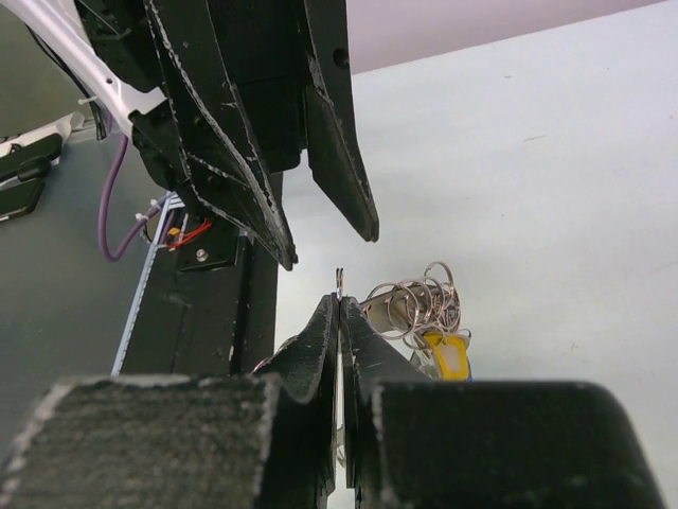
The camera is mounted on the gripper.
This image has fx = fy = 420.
What depth would a depth sensor at the camera report for the spot at pixel (568, 161)? A rough figure will do. Around 46 centimeters.
please estimate depth for the spot at pixel (134, 167)
A rough figure will do. Around 65 centimeters.
The spot at pixel (663, 121) vs the spot at pixel (621, 62): is the first one nearer the camera? Yes or no? Yes.
depth of the spot at pixel (74, 286)
A rough figure will do. Around 51 centimeters.
What is the Euclidean distance between the spot at pixel (568, 83) and the spot at pixel (74, 286)? A rough figure will do. Around 68 centimeters.
What's the depth of the spot at pixel (568, 83) in this frame? A rough figure will do. Around 54 centimeters.
In the actual world, the spot at pixel (663, 121) is how far from the spot at pixel (621, 62)? A rough figure will do. Around 13 centimeters.
